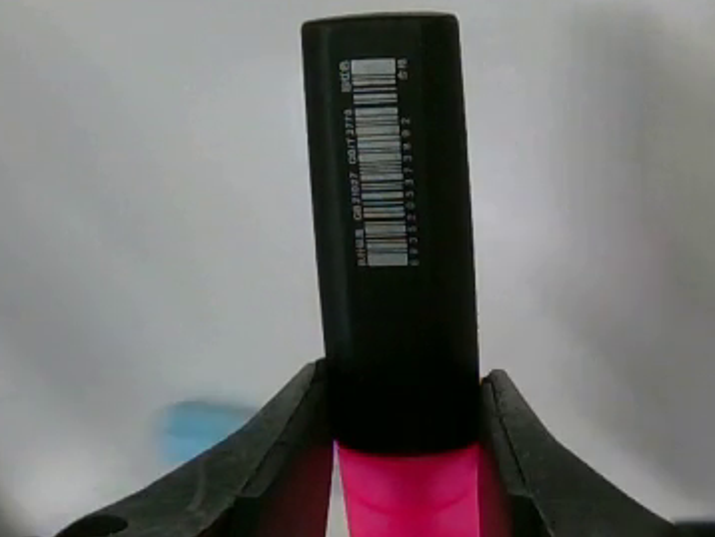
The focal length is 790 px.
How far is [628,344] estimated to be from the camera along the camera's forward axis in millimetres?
207

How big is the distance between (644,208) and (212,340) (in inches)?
6.83

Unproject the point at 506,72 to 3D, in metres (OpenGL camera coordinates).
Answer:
(0.038, 0.050, -0.200)

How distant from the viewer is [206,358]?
309 millimetres

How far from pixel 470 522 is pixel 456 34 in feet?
0.260

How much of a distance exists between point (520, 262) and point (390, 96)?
0.114m

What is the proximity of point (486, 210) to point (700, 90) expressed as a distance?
6.6 cm

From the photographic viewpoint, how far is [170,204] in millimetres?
289

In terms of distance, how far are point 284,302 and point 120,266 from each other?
8.1 cm

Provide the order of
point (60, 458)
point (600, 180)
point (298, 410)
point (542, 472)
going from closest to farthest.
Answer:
point (542, 472), point (298, 410), point (600, 180), point (60, 458)

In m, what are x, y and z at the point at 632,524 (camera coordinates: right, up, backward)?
(0.027, -0.025, -0.074)

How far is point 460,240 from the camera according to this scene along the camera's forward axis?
11.8 cm

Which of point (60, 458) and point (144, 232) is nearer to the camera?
point (144, 232)

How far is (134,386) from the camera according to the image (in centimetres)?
34.3

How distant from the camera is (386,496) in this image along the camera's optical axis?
0.418ft

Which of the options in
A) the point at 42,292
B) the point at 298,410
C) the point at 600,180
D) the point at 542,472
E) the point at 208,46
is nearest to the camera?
the point at 542,472

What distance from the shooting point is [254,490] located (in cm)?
8.8

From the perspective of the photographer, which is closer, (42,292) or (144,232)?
(144,232)

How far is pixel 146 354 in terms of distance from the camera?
330 millimetres

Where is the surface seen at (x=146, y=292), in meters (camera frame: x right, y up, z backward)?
(-0.081, -0.009, -0.315)

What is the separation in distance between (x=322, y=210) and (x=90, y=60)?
198mm

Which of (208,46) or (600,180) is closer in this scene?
(600,180)

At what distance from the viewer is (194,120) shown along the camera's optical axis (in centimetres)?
26.8
